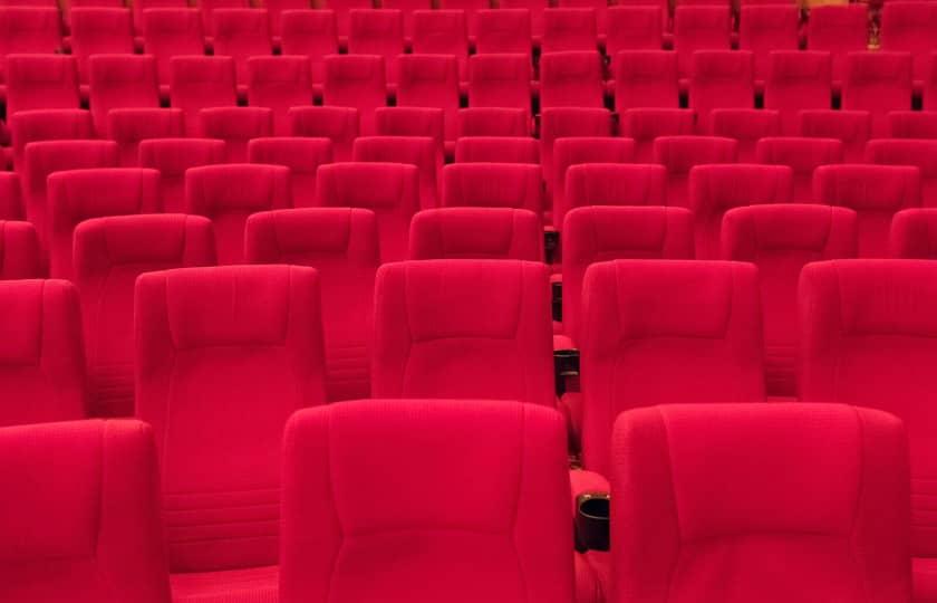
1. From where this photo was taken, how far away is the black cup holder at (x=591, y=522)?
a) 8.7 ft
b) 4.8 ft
a
